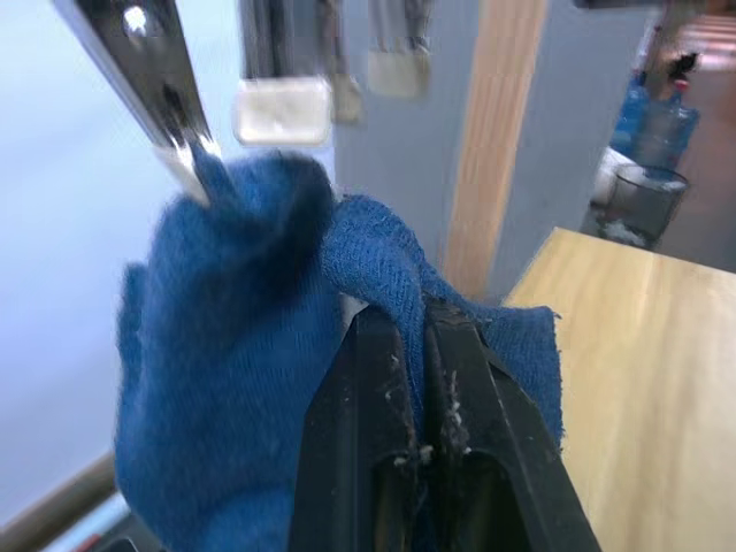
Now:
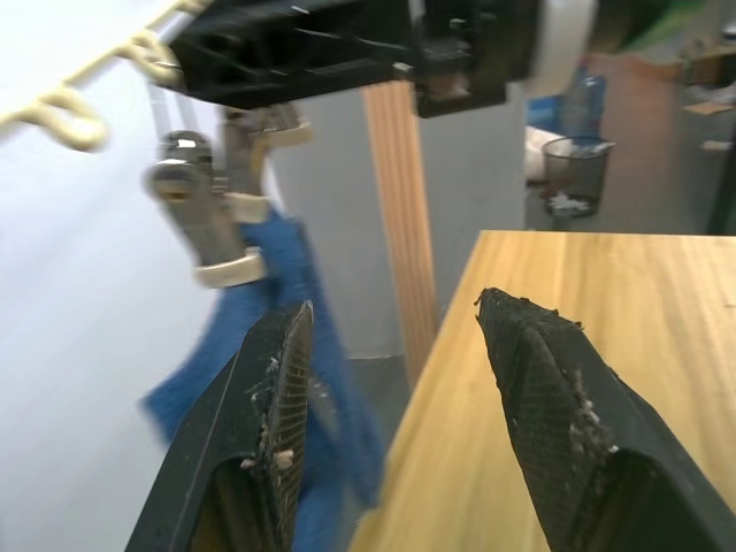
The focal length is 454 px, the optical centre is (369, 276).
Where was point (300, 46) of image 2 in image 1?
moved
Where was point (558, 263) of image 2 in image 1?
[642, 285]
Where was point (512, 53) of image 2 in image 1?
out of view
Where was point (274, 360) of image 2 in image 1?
on the gripper
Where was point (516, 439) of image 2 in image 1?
on the gripper
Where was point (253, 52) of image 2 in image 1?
moved
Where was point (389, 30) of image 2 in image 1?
moved
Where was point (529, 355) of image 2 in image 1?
on the gripper
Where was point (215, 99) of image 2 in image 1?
moved
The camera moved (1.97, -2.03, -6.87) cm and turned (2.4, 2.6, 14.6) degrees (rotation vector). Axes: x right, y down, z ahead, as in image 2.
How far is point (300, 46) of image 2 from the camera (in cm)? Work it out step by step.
Same point in image 1: it moved, so can't triangulate
Estimated depth ~ 10.4 cm
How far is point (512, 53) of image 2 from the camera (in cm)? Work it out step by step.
Same point in image 1: out of view, so can't triangulate
Estimated depth ~ 11.2 cm
